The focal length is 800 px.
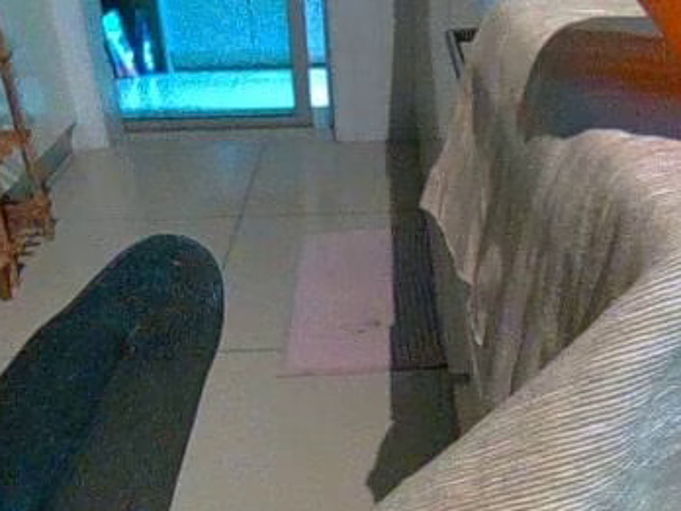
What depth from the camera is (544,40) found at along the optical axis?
35.5 centimetres

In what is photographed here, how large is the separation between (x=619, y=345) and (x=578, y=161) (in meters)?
0.09

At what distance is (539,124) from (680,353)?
0.488ft

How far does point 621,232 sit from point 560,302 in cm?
4.9

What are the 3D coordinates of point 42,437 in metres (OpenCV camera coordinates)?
(-0.023, 0.014, 0.065)

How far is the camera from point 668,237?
0.19m

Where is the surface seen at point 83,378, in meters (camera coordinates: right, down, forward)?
(-0.022, 0.011, 0.071)

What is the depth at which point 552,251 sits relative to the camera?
26.2 centimetres

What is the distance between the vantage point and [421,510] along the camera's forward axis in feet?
0.68

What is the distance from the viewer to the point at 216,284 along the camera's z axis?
10.4 centimetres

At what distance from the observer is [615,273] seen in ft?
0.68

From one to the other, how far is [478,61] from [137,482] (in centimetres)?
39.8

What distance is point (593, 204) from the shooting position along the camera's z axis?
9.26 inches

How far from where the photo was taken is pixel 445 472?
0.21m

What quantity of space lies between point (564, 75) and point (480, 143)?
0.361ft

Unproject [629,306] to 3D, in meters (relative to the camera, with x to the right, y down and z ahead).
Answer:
(0.069, 0.012, 0.184)

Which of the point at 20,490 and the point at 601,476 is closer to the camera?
the point at 20,490

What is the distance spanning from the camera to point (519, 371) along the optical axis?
0.975 ft
